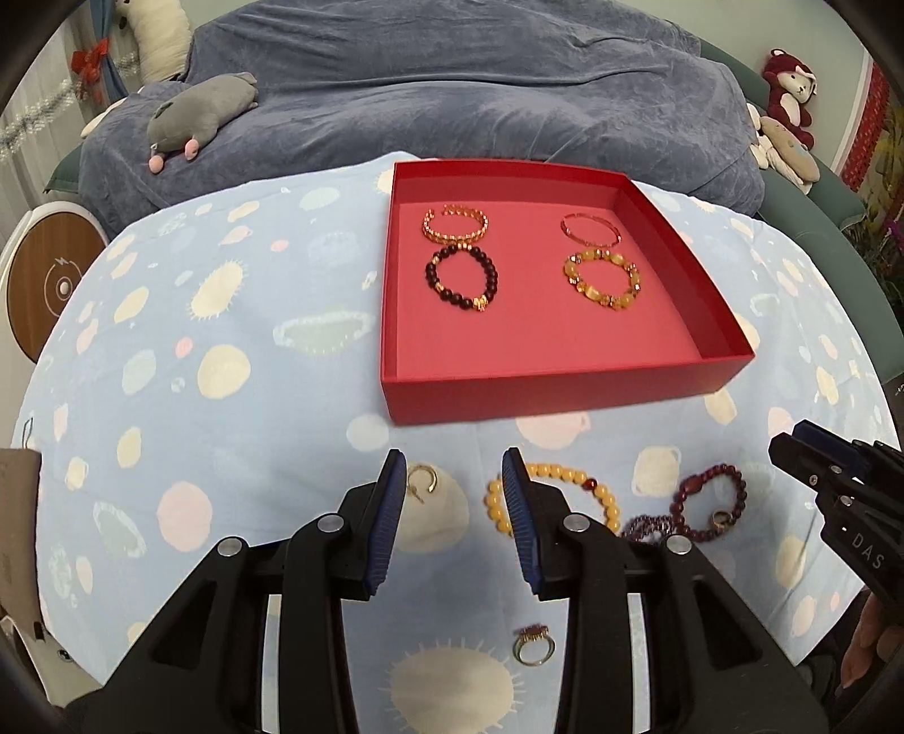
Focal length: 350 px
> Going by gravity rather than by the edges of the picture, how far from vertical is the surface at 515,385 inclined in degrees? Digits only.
0
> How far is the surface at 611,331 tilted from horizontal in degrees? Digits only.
0
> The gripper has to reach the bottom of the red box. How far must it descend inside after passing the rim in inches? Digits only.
1.9
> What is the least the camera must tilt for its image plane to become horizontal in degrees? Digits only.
33
